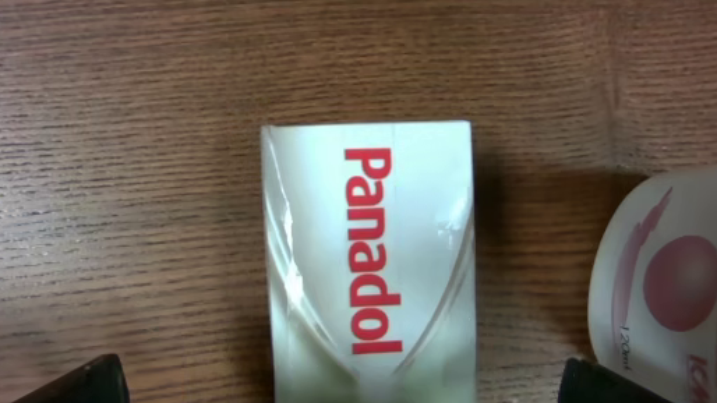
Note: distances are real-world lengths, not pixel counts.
Q: How far would I have to move to get from the spot at pixel (361, 230) to the spot at pixel (162, 179) in a straight line?
A: 6.4 centimeters
Q: What's the length of the vector from the spot at pixel (649, 14) to the spot at pixel (168, 149)?
A: 15.4 centimeters
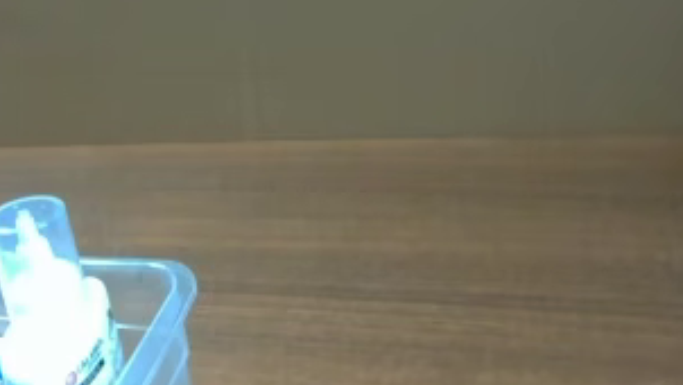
Q: How far would I have to move to get from the spot at pixel (331, 55) to the spot at pixel (75, 91) in a straight line?
A: 24.5 centimeters
Q: What's the length of the vector from the spot at pixel (426, 340) to the spot at pixel (464, 143)?
A: 25.3 centimeters
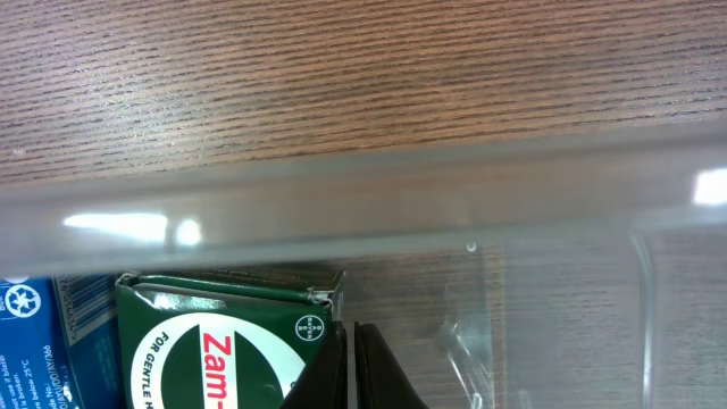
Q: How far would I have to move to get from the spot at pixel (283, 202) to the spot at pixel (685, 142) in a straight line?
A: 13.0 centimeters
Q: What's the length of the vector from the spot at pixel (448, 207) to the spot at pixel (493, 312)?
A: 4.2 centimeters
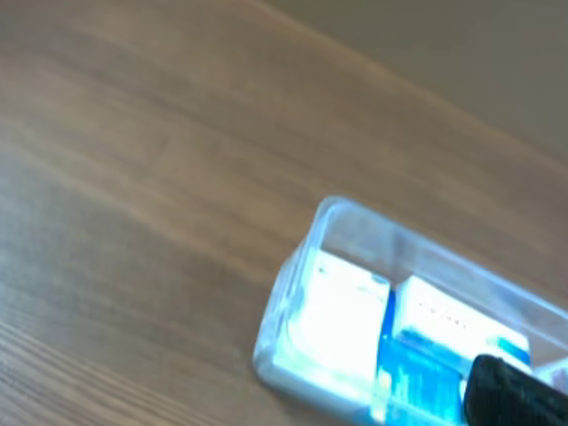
Q: How far would I have to move to get from the spot at pixel (65, 77) to the spot at pixel (409, 92) in a straight line?
A: 43.0 centimeters
Q: What's the length of the vector from the spot at pixel (553, 420) to the spot at pixel (17, 181)?
A: 39.8 centimeters
